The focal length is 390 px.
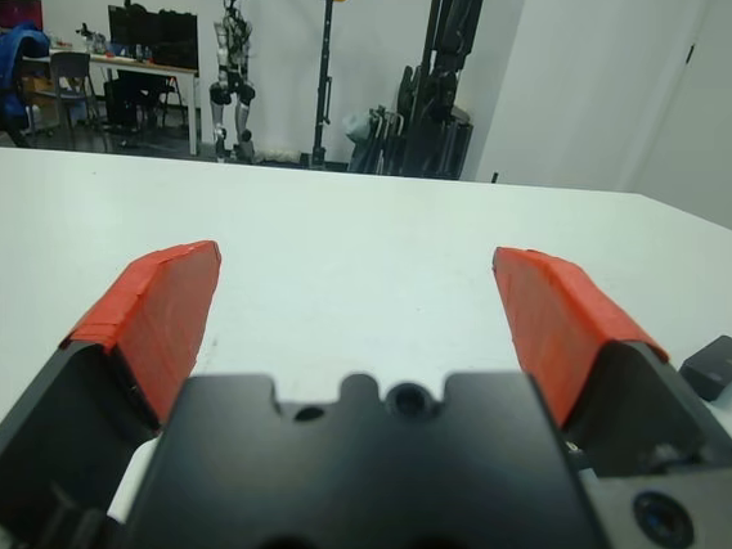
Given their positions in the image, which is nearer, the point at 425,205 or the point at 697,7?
the point at 425,205

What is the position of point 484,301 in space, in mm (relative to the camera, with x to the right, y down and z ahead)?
(103, 24, 339)

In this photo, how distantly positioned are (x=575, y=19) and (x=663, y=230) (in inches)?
101.02

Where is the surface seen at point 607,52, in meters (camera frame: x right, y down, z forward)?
(1.556, -1.431, 2.549)

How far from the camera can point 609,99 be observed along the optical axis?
267.0 centimetres

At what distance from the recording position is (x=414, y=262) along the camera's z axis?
15.40 inches

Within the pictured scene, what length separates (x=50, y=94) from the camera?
277.4 cm

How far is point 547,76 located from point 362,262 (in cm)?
283.5

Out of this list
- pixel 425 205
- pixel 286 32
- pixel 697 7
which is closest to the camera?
pixel 425 205

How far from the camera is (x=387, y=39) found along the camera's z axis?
3330mm

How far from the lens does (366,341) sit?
26.9 centimetres

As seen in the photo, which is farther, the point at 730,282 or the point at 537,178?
the point at 537,178

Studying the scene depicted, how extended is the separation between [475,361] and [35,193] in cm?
51.5

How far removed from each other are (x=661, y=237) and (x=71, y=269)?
0.710 metres

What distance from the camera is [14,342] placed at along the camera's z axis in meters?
0.226

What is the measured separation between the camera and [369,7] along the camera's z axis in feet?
10.589

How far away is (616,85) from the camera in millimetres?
2633

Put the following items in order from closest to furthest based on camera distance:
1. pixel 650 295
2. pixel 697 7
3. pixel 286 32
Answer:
pixel 650 295
pixel 697 7
pixel 286 32

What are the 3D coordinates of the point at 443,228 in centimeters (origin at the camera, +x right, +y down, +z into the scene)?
(9.8, -5.8, 49.5)

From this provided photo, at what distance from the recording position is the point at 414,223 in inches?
19.67

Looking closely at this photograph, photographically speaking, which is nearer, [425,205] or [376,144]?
[425,205]

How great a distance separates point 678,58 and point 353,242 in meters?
3.279

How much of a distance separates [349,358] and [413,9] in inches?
147.48
